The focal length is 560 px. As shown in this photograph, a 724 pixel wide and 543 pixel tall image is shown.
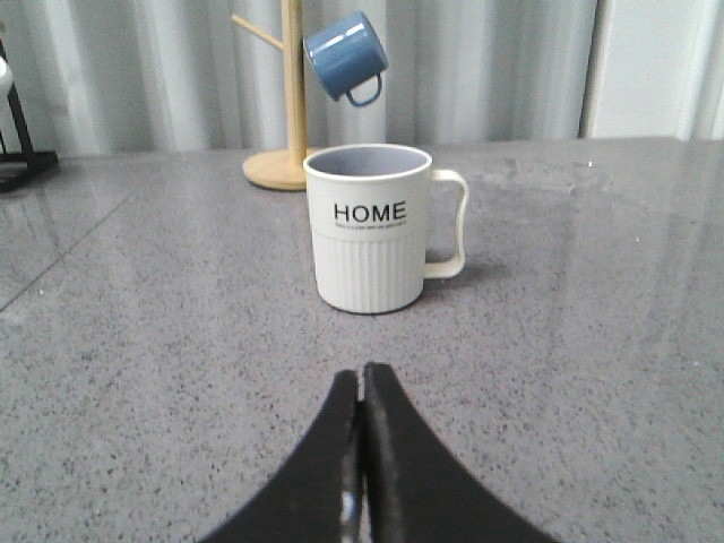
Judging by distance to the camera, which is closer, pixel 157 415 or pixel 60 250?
pixel 157 415

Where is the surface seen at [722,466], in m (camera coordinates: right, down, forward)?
(0.163, 0.093, 0.252)

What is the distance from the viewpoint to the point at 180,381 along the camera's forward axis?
0.313 meters

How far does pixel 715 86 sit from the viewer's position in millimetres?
731

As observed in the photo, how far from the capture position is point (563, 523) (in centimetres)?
22.8

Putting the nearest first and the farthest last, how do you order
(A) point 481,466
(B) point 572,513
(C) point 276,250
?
(B) point 572,513 → (A) point 481,466 → (C) point 276,250

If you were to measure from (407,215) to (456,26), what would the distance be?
481 millimetres

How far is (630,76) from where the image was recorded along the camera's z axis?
2.397 ft

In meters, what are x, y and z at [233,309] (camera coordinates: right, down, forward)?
(-0.086, 0.035, 0.382)

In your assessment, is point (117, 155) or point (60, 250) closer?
point (60, 250)

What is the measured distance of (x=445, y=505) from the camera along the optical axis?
0.219 ft

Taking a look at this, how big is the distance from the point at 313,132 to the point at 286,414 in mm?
573

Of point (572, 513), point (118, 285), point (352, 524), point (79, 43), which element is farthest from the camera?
point (79, 43)

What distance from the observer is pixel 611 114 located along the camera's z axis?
0.754m

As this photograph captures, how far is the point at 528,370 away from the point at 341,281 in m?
0.128

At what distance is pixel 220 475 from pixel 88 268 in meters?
0.257

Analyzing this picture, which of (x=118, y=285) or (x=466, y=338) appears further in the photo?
(x=118, y=285)

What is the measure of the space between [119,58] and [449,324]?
60.6 cm

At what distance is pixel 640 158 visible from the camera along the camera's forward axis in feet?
2.238

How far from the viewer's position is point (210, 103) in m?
0.762

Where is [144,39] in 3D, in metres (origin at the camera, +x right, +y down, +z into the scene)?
(-0.276, -0.282, 0.723)

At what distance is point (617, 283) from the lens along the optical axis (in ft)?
1.327

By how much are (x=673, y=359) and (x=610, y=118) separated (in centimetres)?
52.3
